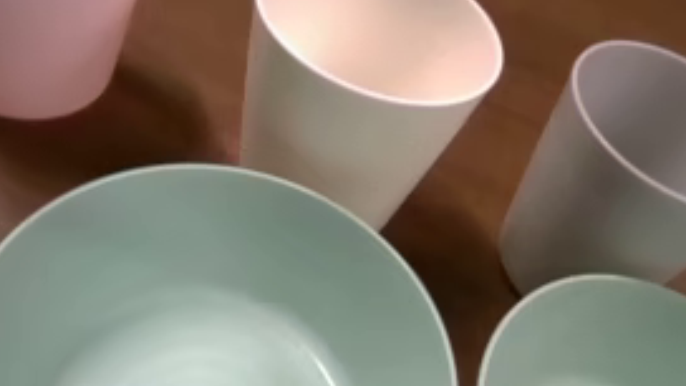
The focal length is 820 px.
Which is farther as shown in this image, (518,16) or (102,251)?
(518,16)

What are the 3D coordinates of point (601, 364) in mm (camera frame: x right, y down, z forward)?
(86, 57, 267)

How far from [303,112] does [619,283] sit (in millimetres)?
110

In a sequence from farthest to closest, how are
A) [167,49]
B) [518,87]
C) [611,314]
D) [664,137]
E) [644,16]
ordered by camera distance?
[644,16] > [518,87] > [167,49] > [664,137] > [611,314]

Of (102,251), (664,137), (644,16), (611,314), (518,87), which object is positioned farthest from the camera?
(644,16)

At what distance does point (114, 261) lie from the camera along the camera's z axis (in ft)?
0.769

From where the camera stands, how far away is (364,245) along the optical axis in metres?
0.237

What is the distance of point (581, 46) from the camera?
427 millimetres

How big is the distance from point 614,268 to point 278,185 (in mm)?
110

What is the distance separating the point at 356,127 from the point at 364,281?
0.148ft

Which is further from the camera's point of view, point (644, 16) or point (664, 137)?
point (644, 16)

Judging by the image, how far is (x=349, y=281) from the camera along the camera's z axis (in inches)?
9.53

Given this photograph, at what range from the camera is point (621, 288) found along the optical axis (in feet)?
0.819

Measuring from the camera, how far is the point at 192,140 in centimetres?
30.7

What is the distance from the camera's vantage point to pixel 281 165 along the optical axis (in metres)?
0.255

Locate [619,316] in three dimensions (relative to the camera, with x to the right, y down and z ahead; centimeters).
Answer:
(8.9, 4.0, 25.6)

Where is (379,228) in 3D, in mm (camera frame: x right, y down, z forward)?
(13, 12, 288)

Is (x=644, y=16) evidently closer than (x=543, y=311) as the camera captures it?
No

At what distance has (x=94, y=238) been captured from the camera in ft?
0.738

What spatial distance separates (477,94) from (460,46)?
4.1cm

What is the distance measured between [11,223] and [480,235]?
16.4cm

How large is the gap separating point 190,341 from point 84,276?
0.129 ft

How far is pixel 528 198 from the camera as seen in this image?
0.918ft
